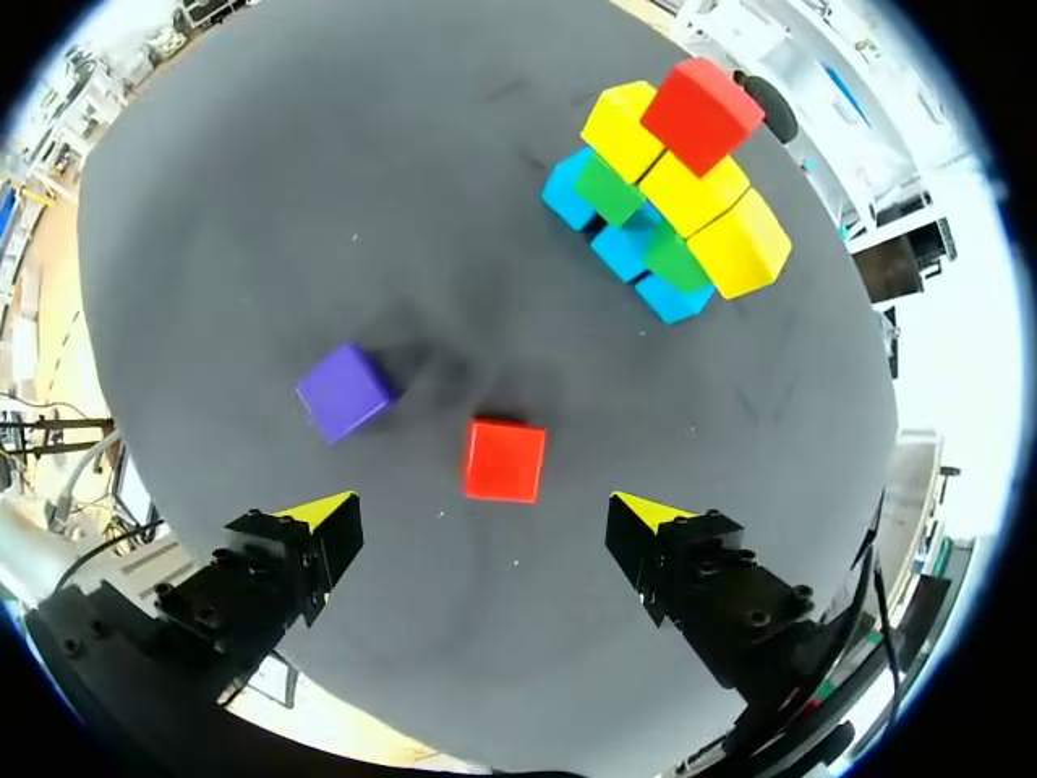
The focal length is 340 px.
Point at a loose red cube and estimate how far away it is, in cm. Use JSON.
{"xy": [504, 459], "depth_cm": 13.1}
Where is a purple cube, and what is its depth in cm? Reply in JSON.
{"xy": [344, 391], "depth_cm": 12.4}
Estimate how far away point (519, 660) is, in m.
0.154
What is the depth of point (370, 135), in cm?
16.2
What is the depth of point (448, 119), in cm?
16.9
